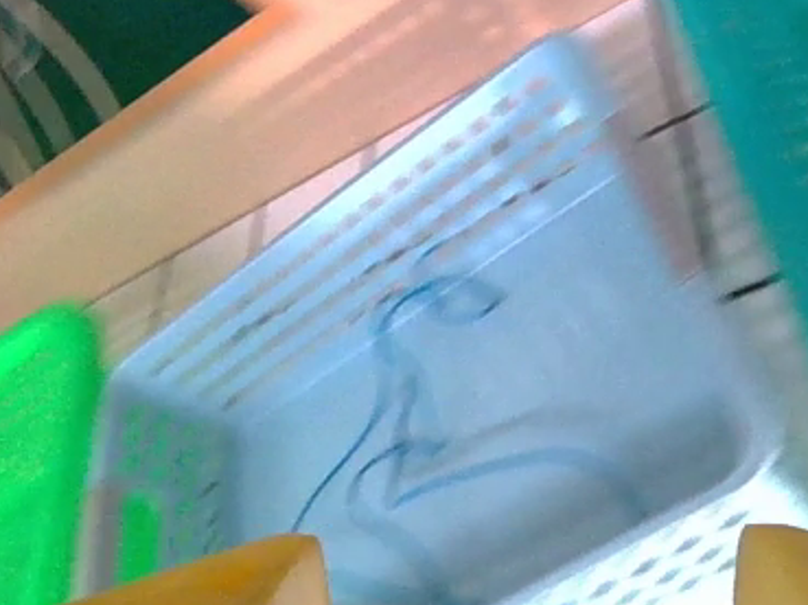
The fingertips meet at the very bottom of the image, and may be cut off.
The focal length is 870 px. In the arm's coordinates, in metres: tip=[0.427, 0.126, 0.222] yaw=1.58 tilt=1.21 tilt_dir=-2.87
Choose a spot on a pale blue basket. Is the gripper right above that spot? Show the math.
Pale blue basket: at (640, 533)
Where the gripper would land: below the picture
Error right in the picture ~ -0.049 m
Error up in the picture ~ 0.053 m
Picture right, in the arm's axes = (cos(yaw), sin(yaw)) = (cos(1.58), sin(1.58)) = (-0.009, 1.000)
Picture up, in the arm's axes = (-sin(yaw), cos(yaw)) = (-1.000, -0.009)
Move = error right * picture right + error up * picture up = -0.049 * (-0.009, 1.000) + 0.053 * (-1.000, -0.009) = (-0.053, -0.049) m
Goal = tip + move = (0.427, 0.126) + (-0.053, -0.049) = (0.374, 0.077) m
Length of the move = sqrt((-0.053)**2 + (-0.049)**2) = 0.072 m
Lined up (within 0.02 m)? 0.072 >= 0.02, so no
